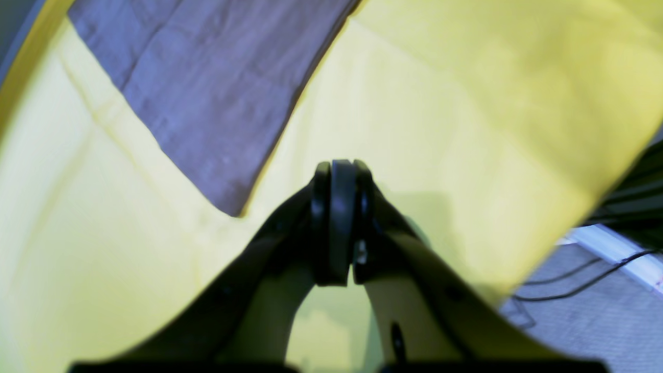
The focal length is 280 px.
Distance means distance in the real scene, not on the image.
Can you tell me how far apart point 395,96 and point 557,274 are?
84.4cm

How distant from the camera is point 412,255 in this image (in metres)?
0.071

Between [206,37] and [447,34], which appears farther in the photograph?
[206,37]

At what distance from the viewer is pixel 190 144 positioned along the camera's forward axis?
259mm

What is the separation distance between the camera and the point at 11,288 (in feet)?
1.131

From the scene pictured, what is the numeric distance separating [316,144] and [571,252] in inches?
33.99

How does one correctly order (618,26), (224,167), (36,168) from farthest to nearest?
1. (36,168)
2. (224,167)
3. (618,26)

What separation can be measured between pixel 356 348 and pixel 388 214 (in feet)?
0.440

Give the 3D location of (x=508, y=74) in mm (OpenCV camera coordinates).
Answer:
(108, -68, 170)

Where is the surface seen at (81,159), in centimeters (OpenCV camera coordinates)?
(-27.4, -3.0, 31.4)

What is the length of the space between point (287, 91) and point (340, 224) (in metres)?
0.164

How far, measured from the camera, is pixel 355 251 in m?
0.094

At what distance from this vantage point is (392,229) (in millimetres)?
83

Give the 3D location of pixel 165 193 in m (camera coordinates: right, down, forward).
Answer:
(-0.152, 0.007, 0.263)

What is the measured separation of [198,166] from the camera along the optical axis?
252mm

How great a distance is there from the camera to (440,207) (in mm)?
172

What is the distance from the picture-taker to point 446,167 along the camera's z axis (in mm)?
175

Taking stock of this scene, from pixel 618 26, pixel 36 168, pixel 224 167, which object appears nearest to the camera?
pixel 618 26

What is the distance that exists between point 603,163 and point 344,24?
188 millimetres

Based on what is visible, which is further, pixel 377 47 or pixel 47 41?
pixel 47 41

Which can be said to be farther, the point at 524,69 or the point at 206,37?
the point at 206,37

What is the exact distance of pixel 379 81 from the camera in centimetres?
19.9
